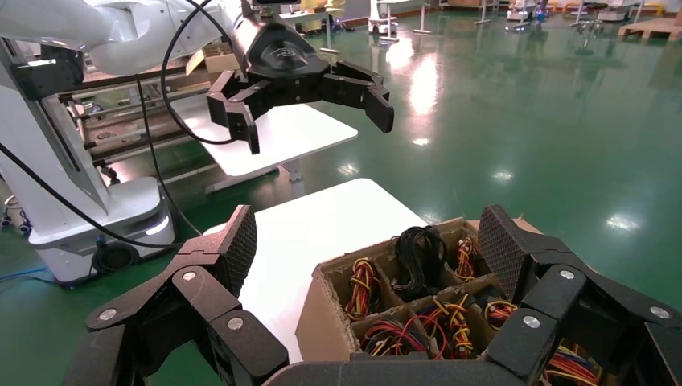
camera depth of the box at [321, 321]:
45 centimeters
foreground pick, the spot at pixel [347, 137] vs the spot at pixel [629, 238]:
The spot at pixel [347, 137]
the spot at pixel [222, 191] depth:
215 centimeters
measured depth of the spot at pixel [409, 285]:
44 centimeters
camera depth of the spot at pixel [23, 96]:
110 centimeters
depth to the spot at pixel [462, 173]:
234 centimeters
